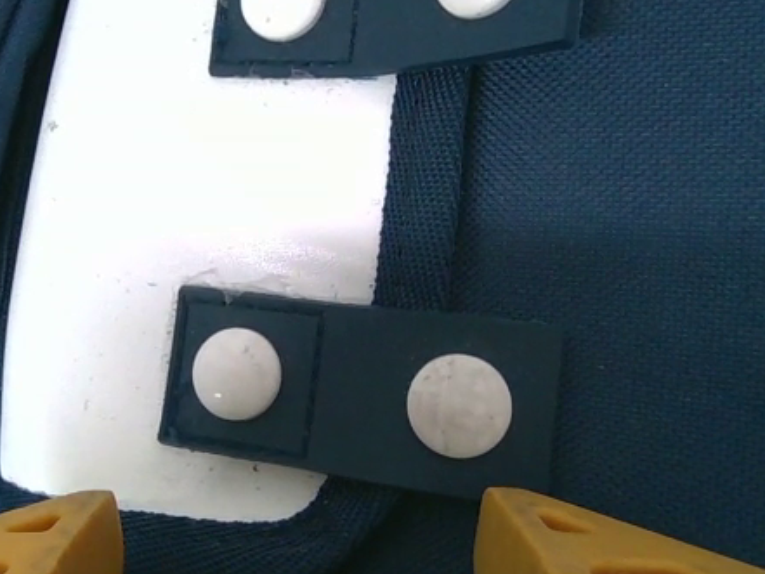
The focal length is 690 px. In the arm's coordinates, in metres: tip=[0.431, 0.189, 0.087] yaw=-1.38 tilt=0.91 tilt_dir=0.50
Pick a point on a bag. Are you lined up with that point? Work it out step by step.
Bag: at (647, 177)
Going straight down, the gripper lands at: (319, 524)
Offset right in the image ≈ 0.052 m
Offset up in the image ≈ 0.046 m
Image right, in the arm's axes = (cos(yaw), sin(yaw)) = (cos(-1.38), sin(-1.38)) = (0.190, -0.982)
Image up, in the arm's axes = (-sin(yaw), cos(yaw)) = (0.982, 0.190)
Move = offset right × image right + offset up × image up = 0.052 × (0.190, -0.982) + 0.046 × (0.982, 0.190) = (0.055, -0.042) m
Goal = tip + move = (0.431, 0.189) + (0.055, -0.042) = (0.486, 0.147) m
Distance to move = √(0.055² + (-0.042)²) = 0.069 m
Lined up (within 0.02 m)? 0.069 ≥ 0.02, so no
